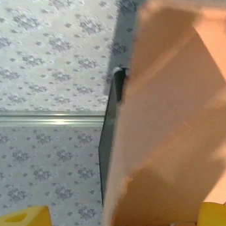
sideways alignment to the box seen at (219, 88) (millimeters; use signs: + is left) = -25
